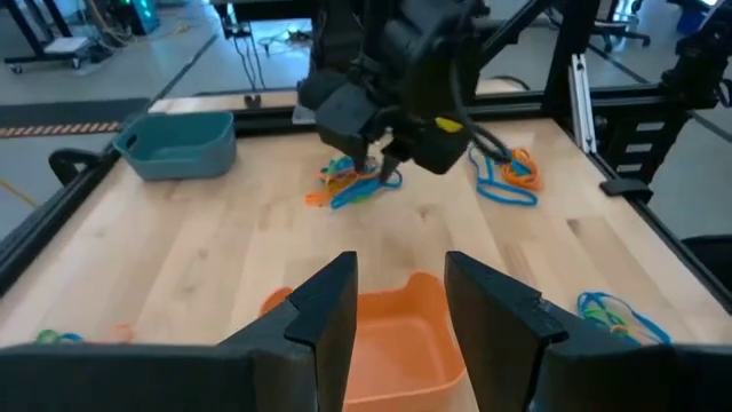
Input: Looking at this wrist-camera photo, should the end effector go up or down to be pointed right at the orange basket seen at 407,366?
Output: Move the hand down.
Input: Quick one: lateral offset from the jaws to the orange basket seen at 407,366? Measure in cm.
Output: Estimate: 2.2 cm right.
Input: What's the distance to the orange basket seen at 407,366 from the camera position? Measure in cm.
Output: 31.0 cm from the camera.
